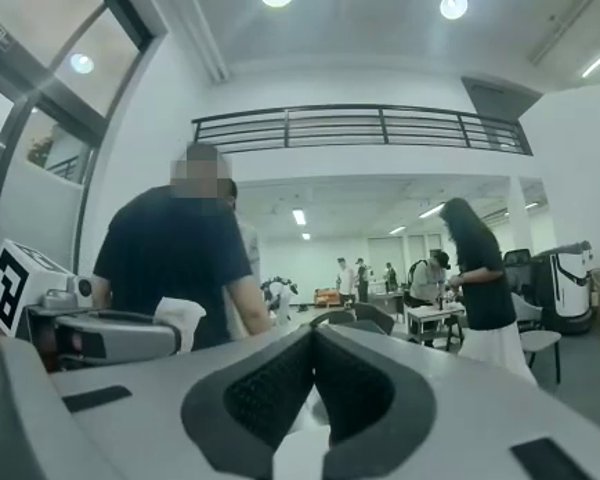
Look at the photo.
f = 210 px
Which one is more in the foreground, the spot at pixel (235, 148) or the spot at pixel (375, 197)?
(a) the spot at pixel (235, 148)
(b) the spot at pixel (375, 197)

a

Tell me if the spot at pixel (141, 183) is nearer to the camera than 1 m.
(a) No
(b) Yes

a

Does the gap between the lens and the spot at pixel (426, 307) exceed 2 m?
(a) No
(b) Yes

b

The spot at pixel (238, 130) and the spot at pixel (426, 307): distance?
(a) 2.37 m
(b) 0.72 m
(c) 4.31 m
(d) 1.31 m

c

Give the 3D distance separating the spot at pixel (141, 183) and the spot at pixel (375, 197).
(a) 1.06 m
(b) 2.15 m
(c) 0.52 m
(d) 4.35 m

d

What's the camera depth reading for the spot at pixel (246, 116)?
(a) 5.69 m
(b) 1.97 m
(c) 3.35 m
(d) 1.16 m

c

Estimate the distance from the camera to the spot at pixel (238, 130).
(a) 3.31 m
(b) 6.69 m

a

